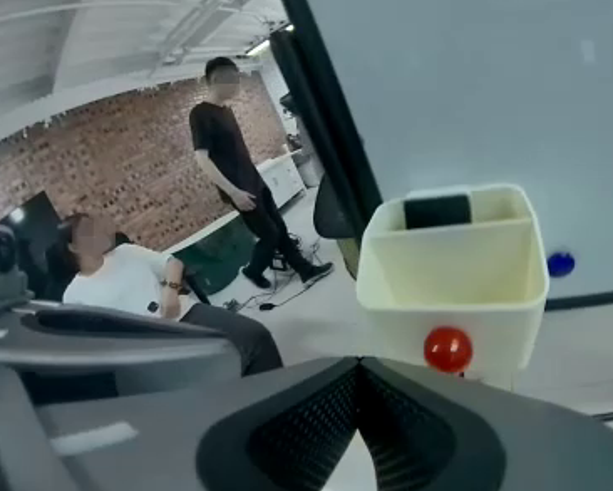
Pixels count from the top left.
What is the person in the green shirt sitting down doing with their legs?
The seated person's shirt is white, not green.
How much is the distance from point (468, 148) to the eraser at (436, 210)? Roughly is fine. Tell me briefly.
Close to 5 cm.
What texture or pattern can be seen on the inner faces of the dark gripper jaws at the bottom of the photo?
A fine grid of small bumps or holes
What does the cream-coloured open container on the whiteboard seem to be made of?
It seems to be made of plastic.
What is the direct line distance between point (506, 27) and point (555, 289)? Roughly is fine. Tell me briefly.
About 23 cm, straight-line.
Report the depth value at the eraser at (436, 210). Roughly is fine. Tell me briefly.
About 17 cm.
